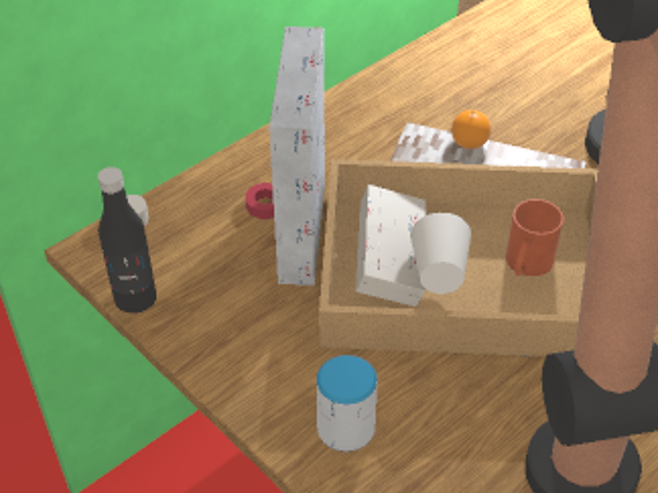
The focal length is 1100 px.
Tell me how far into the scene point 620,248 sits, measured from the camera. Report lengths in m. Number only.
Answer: 1.07
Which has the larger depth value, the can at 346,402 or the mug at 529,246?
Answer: mug
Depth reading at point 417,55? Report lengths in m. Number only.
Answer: 1.95
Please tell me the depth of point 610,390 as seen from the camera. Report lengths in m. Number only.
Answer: 1.17
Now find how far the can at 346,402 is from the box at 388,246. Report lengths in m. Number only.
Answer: 0.32
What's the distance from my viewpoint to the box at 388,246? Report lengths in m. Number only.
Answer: 1.55
